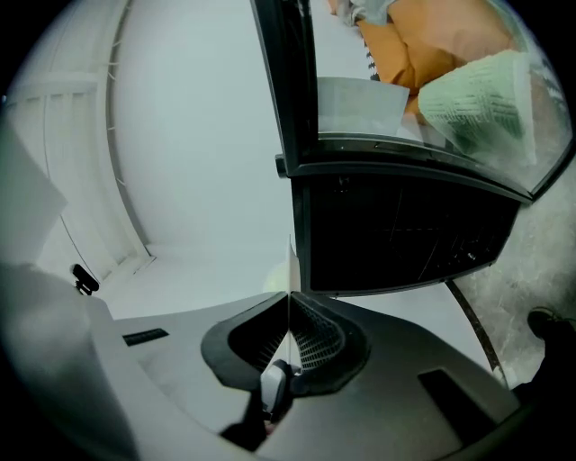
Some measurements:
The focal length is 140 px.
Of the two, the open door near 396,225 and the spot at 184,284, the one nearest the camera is the open door near 396,225.
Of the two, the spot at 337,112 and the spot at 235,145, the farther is the spot at 235,145.
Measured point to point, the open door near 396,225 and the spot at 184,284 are 56.0 inches apart.
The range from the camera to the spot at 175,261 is 42.0 inches.
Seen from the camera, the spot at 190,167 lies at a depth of 27.2 inches.
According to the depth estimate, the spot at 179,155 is 25.8 inches from the camera.
